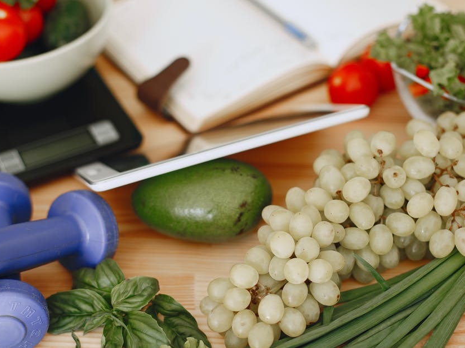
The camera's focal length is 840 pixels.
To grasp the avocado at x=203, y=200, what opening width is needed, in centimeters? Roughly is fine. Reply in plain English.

Width-wise, the avocado at x=203, y=200 comes in at 6 centimeters.

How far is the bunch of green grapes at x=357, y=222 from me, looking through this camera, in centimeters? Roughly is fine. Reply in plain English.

In camera coordinates, the bunch of green grapes at x=357, y=222 has a depth of 61 centimeters.

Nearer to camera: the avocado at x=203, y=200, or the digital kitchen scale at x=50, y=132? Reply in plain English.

Between the digital kitchen scale at x=50, y=132 and the avocado at x=203, y=200, the nearer to the camera turns out to be the avocado.

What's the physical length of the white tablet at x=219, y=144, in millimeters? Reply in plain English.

The overall length of the white tablet at x=219, y=144 works out to 234 millimeters.

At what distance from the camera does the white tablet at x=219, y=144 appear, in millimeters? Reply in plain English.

The distance between the lens and the white tablet at x=219, y=144 is 648 millimeters.

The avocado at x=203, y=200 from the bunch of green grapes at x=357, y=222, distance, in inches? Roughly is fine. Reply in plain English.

Measured point to point, the avocado at x=203, y=200 and the bunch of green grapes at x=357, y=222 are 5 inches apart.

